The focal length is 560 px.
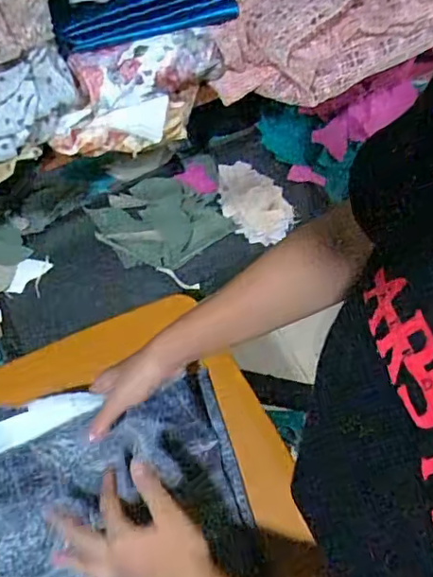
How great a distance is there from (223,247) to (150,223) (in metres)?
0.114

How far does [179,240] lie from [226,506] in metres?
0.393

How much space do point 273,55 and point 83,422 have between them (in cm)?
43.8

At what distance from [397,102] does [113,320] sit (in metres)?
0.579

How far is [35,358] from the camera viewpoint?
0.688 meters

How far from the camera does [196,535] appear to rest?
1.421ft

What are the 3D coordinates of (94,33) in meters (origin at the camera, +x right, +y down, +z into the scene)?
(-0.123, -0.258, 0.556)

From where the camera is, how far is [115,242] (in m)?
0.825

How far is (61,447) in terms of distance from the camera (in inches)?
23.91

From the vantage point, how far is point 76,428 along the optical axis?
2.009ft

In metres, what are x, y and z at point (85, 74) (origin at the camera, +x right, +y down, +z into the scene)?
(-0.133, -0.220, 0.566)

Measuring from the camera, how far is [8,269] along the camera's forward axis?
824 millimetres

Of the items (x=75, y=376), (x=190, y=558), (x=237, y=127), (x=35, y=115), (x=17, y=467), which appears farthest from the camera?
(x=237, y=127)

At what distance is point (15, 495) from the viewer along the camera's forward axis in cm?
58.4

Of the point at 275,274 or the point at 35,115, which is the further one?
the point at 35,115

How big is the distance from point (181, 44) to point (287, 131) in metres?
0.363

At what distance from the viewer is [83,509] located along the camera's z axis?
1.893 feet

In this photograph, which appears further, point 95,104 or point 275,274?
point 95,104

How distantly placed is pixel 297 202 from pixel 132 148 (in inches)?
12.19

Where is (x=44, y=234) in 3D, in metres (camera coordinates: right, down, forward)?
(-0.262, -0.086, 0.867)

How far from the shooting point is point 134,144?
2.060ft

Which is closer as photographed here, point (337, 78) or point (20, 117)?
point (20, 117)

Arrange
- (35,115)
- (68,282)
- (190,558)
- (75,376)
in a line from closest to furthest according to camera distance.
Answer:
(190,558) < (35,115) < (75,376) < (68,282)
